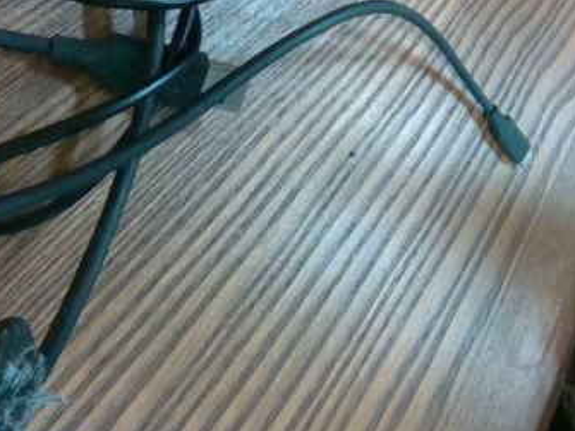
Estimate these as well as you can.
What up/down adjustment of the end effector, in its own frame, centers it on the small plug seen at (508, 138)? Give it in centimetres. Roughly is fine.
down by 4 cm
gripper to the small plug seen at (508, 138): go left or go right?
right
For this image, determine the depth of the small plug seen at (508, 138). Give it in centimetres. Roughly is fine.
around 26 cm
